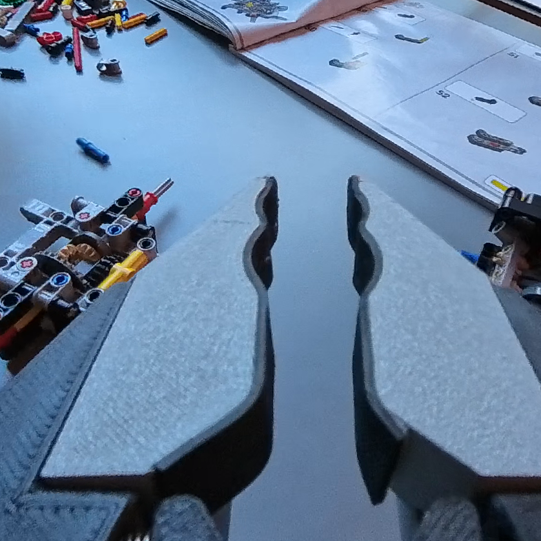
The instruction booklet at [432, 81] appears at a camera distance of 349 mm.
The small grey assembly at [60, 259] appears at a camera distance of 216 mm.
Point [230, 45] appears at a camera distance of 387 mm.
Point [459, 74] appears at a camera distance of 358 mm.
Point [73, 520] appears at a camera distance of 64 mm.
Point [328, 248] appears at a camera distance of 255 mm.
